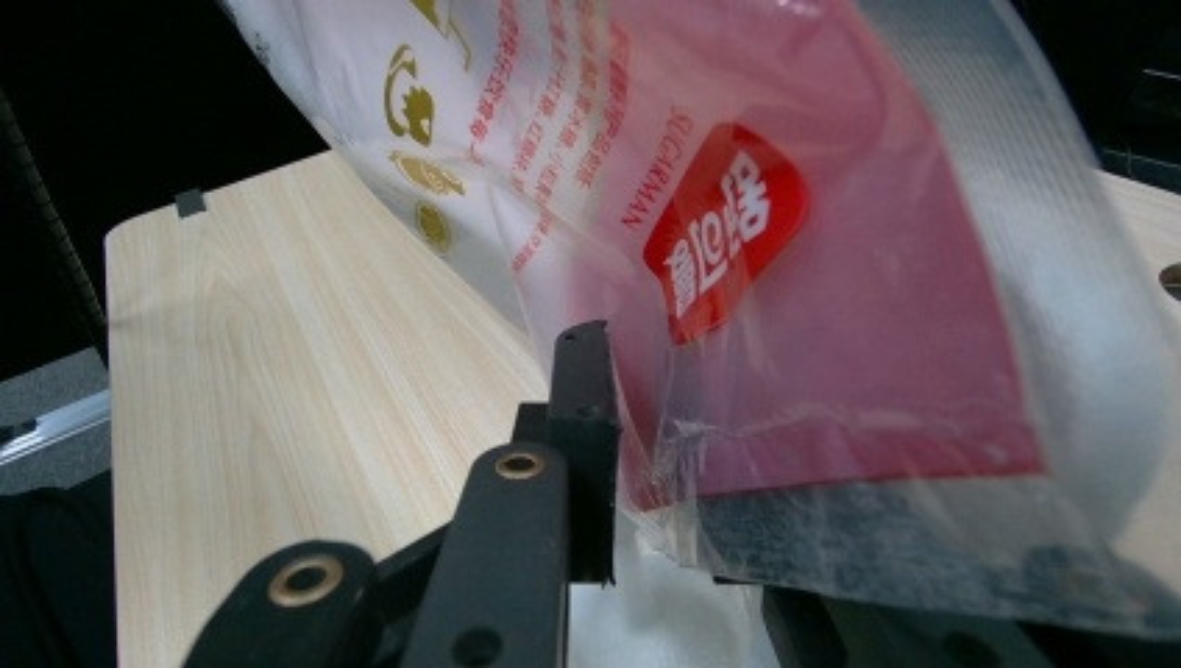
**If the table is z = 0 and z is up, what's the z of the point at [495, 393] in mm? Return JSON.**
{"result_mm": 0}

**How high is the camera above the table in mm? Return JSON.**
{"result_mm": 229}

